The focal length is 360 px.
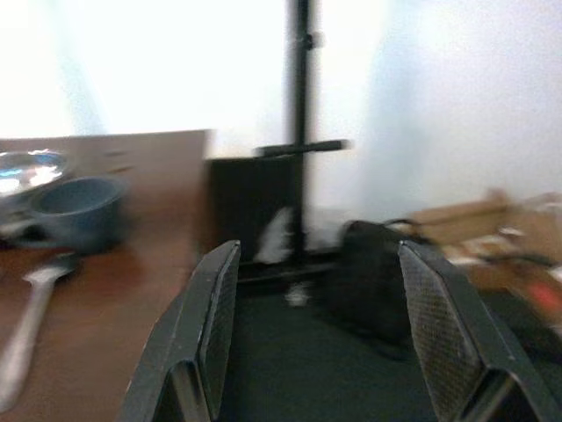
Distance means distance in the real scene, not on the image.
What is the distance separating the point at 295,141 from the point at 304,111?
0.084 meters

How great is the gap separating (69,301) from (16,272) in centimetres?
8.8

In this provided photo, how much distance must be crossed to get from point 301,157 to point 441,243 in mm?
592

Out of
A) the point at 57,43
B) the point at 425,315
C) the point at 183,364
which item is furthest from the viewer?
the point at 57,43

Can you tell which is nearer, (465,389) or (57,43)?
(465,389)

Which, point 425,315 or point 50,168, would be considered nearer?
point 425,315

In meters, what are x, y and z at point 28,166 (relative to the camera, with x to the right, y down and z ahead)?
(-0.332, -0.051, 0.469)

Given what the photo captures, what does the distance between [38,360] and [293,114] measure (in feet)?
2.517

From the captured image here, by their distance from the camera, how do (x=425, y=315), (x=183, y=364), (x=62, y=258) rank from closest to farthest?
(x=183, y=364), (x=425, y=315), (x=62, y=258)

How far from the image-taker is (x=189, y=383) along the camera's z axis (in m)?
0.066

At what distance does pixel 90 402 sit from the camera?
24.4cm

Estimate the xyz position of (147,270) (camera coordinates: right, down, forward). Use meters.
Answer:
(-0.135, 0.066, 0.363)

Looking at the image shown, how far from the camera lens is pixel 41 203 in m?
0.384

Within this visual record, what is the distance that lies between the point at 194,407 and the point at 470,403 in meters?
0.054

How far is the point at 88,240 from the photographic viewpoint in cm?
37.3

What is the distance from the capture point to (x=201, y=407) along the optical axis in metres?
0.070

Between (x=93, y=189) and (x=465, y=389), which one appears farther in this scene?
(x=93, y=189)

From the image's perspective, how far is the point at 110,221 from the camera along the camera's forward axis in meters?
0.379

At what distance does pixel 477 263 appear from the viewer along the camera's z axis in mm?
1133

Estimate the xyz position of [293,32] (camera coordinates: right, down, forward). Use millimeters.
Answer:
(30, -404, 834)

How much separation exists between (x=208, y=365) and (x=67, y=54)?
44.09 inches

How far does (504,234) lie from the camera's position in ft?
3.904

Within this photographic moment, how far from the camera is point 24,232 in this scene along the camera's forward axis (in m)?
0.404
